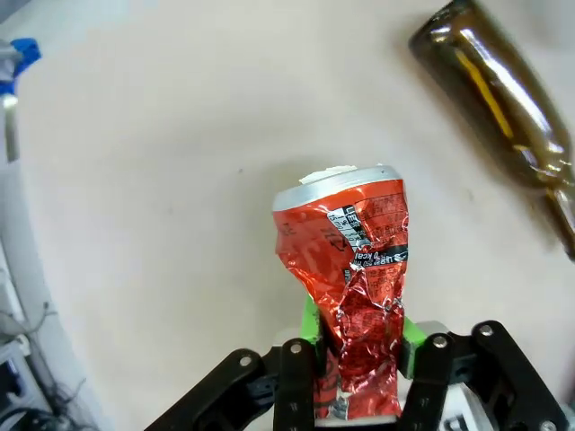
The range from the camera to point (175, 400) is 23 cm.
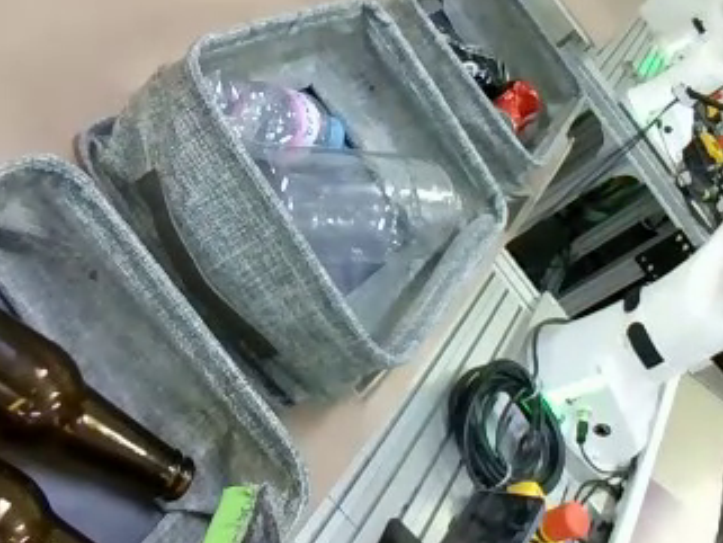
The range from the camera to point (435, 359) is 89 cm.
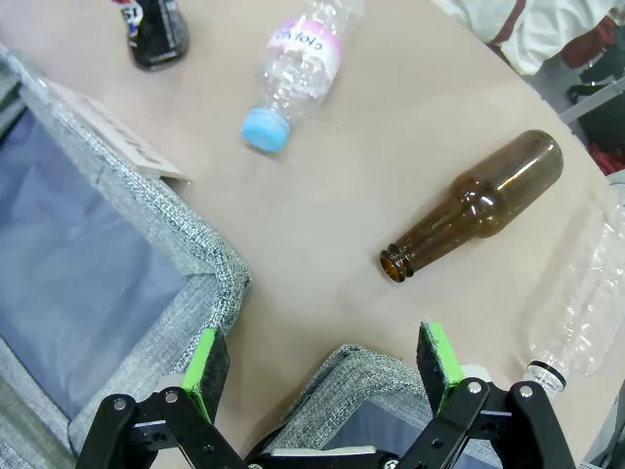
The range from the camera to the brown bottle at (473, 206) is 23 cm.
